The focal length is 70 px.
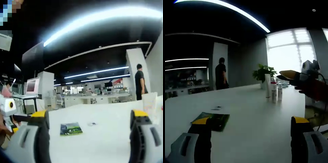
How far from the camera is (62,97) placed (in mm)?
3475

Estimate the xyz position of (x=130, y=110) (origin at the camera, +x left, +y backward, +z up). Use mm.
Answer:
(-465, -537, -291)

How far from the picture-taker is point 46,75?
15.517 feet

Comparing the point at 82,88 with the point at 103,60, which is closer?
the point at 103,60

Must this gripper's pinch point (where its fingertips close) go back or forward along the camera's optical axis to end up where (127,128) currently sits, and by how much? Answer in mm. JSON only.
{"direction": "forward", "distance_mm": 128}

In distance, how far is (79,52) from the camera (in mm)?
3024

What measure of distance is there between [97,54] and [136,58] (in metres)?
1.818

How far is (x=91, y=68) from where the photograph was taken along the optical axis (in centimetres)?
460.5

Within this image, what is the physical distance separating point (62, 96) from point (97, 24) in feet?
11.220

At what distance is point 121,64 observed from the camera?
381.6cm

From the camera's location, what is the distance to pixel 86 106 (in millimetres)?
1100

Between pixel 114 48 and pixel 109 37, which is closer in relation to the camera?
pixel 109 37

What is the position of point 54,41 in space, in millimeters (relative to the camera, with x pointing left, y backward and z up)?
(1102, -2320, 1516)

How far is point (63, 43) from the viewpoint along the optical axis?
8.013 ft

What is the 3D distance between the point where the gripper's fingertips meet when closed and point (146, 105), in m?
0.178

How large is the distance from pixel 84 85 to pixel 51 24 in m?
4.309

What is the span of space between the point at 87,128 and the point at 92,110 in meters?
0.453

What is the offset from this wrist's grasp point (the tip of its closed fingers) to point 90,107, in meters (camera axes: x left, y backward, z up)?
(-0.107, -0.865, -0.329)

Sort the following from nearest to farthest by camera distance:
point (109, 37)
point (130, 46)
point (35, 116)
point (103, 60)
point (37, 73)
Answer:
point (35, 116) < point (109, 37) < point (130, 46) < point (103, 60) < point (37, 73)

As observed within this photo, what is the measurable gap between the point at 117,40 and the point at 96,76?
3411 millimetres

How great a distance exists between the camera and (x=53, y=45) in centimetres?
253.1

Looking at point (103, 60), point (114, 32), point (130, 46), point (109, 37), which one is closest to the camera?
point (114, 32)

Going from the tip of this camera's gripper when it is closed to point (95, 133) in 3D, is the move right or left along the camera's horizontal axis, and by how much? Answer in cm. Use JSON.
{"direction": "right", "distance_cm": 3.6}

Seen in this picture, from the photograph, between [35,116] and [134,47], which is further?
[134,47]

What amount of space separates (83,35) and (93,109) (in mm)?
2248

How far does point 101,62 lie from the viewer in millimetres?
3920

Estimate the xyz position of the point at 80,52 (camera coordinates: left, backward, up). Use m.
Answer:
(0.058, -3.056, 1.301)
